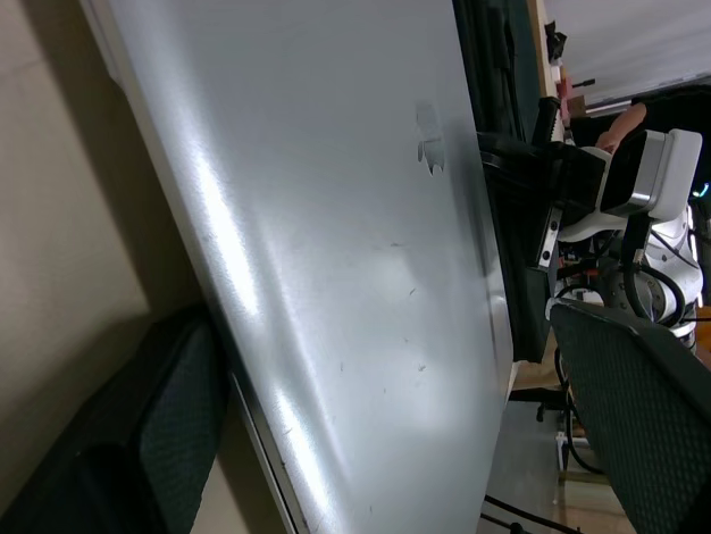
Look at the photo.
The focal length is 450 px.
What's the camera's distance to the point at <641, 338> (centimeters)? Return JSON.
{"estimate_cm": 7.0}
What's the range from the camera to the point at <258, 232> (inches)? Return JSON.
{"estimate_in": 3.2}
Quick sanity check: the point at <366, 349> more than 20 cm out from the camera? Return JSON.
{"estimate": false}
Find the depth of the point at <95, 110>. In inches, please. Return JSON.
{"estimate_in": 3.0}
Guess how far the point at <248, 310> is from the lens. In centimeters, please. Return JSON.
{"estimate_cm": 7.9}
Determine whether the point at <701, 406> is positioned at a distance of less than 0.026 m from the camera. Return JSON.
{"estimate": false}
